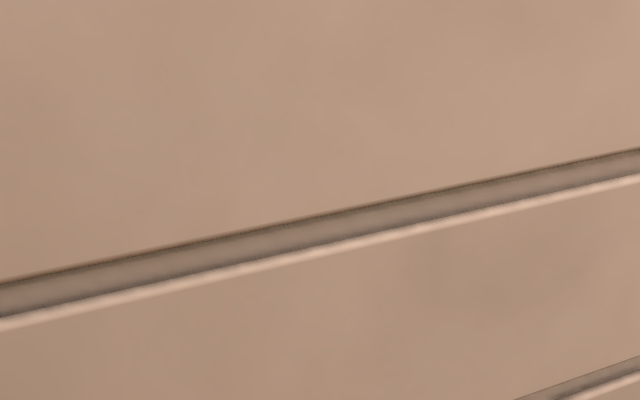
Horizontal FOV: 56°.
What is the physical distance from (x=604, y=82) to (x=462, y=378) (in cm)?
34.4

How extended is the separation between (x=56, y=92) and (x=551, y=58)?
0.427m

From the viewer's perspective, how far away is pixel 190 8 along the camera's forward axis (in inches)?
16.96

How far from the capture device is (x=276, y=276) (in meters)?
0.534

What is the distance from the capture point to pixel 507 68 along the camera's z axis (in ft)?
1.797

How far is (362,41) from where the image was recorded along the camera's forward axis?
0.487 meters

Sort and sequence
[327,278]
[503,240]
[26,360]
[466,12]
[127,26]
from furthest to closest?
[503,240]
[327,278]
[466,12]
[26,360]
[127,26]

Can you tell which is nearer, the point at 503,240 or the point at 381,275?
the point at 381,275

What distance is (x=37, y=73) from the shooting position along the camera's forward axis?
409mm

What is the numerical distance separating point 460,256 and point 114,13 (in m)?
0.387

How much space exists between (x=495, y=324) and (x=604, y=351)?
18.9cm

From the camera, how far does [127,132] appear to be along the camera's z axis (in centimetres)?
44.4

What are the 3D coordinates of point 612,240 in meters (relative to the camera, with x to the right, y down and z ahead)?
(0.329, 0.046, 0.680)

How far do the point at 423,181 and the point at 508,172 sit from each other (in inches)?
3.76

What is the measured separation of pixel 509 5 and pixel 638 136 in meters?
0.229

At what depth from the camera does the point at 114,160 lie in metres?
0.448

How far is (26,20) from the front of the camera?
39.6 centimetres

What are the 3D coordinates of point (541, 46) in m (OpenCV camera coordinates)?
(0.203, -0.141, 0.553)

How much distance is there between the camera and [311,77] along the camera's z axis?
0.482 m

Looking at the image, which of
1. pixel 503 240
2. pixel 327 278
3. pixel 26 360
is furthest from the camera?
pixel 503 240

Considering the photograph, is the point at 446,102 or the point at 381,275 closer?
the point at 446,102

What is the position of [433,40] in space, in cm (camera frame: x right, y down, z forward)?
(9.6, -13.5, 51.1)

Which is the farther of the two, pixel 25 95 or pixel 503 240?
pixel 503 240
